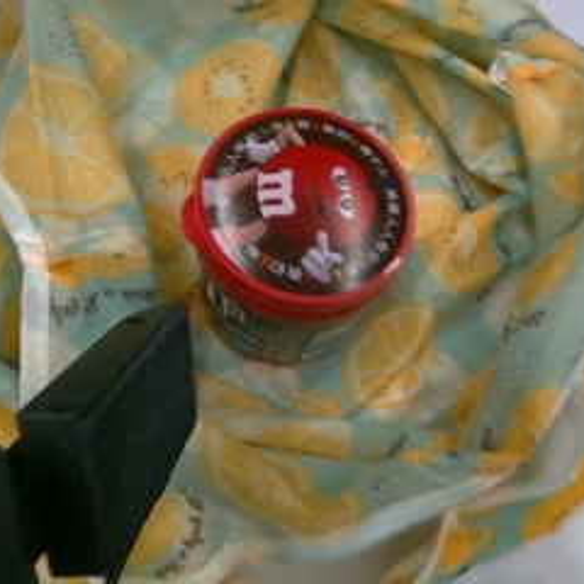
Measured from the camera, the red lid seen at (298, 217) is 14.6 centimeters away.
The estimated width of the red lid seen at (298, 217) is 6.2 centimeters.
